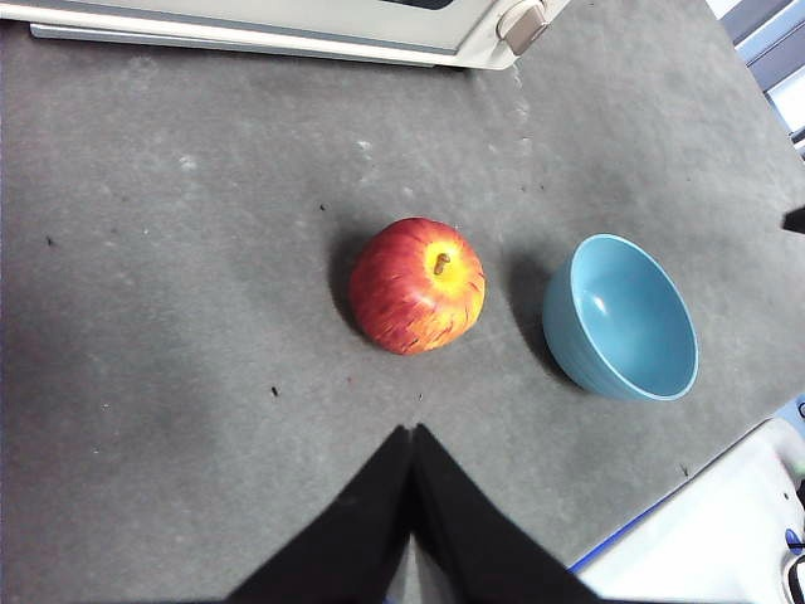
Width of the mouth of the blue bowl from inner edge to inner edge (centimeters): 12
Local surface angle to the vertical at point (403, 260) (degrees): 65
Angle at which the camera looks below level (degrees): 50
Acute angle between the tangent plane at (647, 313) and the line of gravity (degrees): 10
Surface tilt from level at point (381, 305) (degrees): 78
